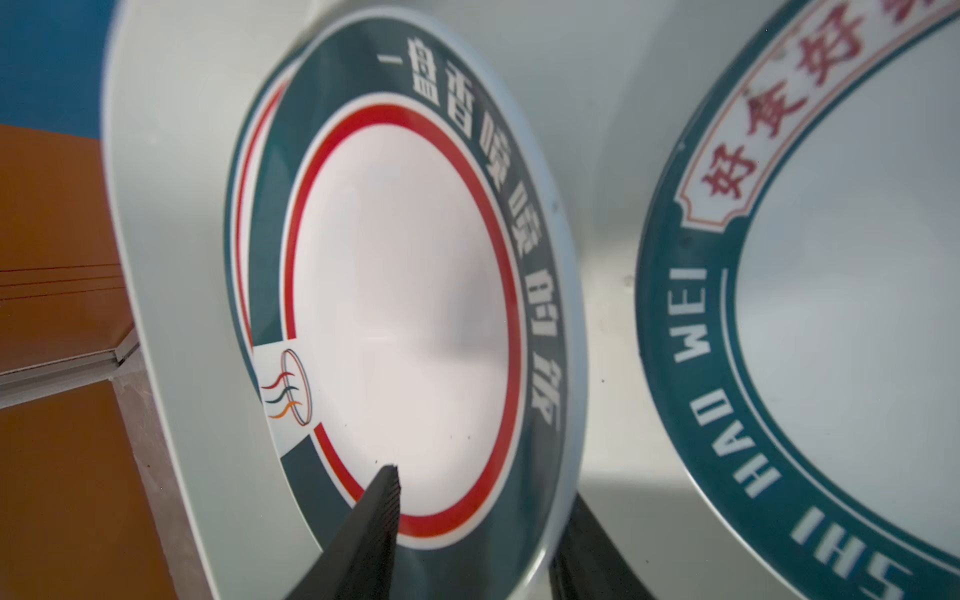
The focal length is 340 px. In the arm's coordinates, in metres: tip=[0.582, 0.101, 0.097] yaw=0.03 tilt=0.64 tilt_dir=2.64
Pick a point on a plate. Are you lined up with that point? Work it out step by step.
Plate: at (798, 276)
Spot straight below the gripper: (501, 441)
Error right in the image ≈ 0.076 m
Error up in the image ≈ 0.054 m
Image right, in the arm's axes = (cos(yaw), sin(yaw)) = (cos(0.03), sin(0.03)) = (1.000, 0.030)
Image up, in the arm's axes = (-sin(yaw), cos(yaw)) = (-0.030, 1.000)
Move = error right * image right + error up * image up = 0.076 * (1.000, 0.030) + 0.054 * (-0.030, 1.000) = (0.074, 0.056) m
Target = tip + move = (0.582, 0.101) + (0.074, 0.056) = (0.656, 0.157) m
Length of the move = sqrt(0.074^2 + 0.056^2) = 0.093 m
Lined up (within 0.02 m)? 0.093 >= 0.02, so no
